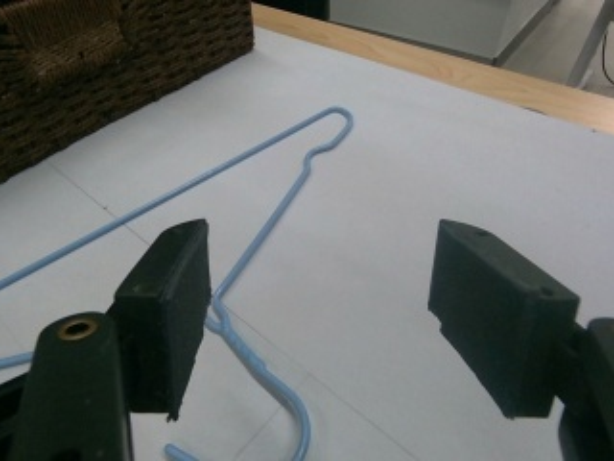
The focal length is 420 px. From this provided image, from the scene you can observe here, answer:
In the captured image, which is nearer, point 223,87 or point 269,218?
point 269,218

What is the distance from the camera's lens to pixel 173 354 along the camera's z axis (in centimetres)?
7.0

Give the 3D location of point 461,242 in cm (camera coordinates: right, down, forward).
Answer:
(3.3, 0.3, 9.0)

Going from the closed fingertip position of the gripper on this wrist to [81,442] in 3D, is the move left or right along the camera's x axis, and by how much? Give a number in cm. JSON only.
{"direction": "left", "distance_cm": 2.7}

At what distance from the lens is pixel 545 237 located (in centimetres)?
26.8

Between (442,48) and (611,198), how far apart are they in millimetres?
1608

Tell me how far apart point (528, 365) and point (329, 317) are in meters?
0.162

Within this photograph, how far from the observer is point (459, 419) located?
19.4cm

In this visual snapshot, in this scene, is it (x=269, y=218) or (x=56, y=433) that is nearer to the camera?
(x=56, y=433)

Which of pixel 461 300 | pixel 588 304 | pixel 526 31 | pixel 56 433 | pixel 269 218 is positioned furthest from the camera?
pixel 526 31

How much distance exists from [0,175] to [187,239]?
0.313 m

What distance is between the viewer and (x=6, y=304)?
24.0cm

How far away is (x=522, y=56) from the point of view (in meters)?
1.762

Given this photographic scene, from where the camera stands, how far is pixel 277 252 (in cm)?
26.4

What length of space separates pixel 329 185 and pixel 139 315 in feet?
0.811

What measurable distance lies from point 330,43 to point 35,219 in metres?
0.378

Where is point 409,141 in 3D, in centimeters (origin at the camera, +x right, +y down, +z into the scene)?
(8.2, -7.2, 33.9)

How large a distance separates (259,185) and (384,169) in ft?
0.307

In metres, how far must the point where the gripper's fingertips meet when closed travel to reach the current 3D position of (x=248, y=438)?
0.121

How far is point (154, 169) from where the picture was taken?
32.2 centimetres

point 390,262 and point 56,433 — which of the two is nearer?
point 56,433

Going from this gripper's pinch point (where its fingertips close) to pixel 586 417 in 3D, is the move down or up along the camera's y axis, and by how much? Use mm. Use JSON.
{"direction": "down", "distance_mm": 22}

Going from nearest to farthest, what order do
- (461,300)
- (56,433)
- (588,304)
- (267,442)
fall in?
(56,433)
(461,300)
(267,442)
(588,304)

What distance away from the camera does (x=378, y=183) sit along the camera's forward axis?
1.003ft

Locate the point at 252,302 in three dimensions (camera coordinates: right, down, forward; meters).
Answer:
(-0.032, 0.041, 0.239)

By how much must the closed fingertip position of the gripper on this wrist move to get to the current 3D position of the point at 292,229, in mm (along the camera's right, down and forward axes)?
(-12, -7, 165)

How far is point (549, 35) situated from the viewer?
6.199ft
